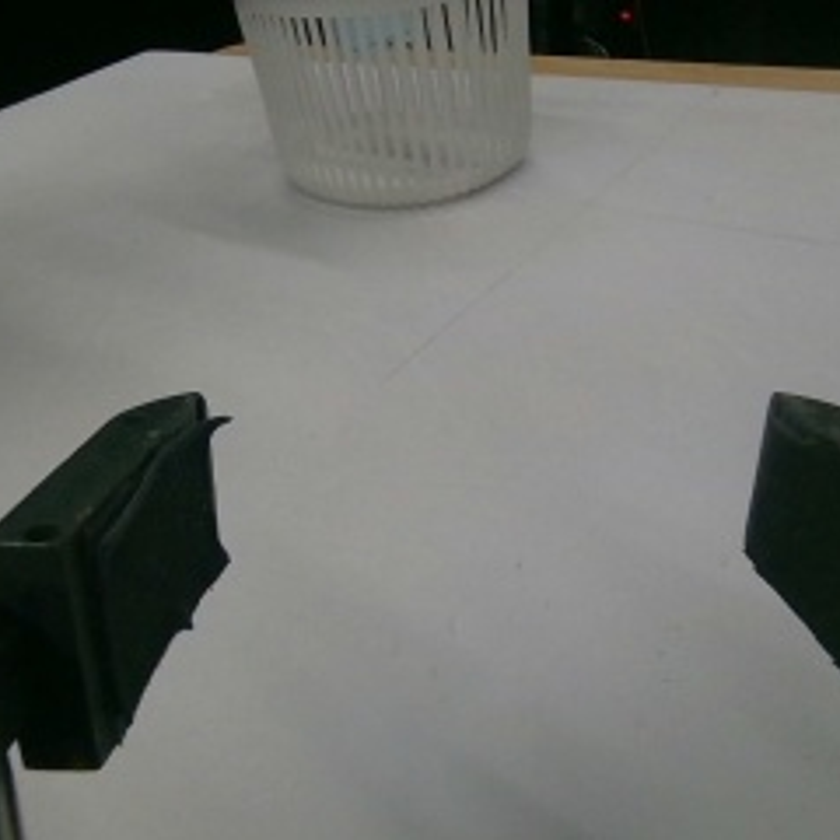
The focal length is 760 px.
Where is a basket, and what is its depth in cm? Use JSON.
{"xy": [393, 78], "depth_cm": 29.3}
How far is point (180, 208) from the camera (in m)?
0.37
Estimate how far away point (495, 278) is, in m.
0.28
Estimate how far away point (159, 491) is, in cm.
7.9
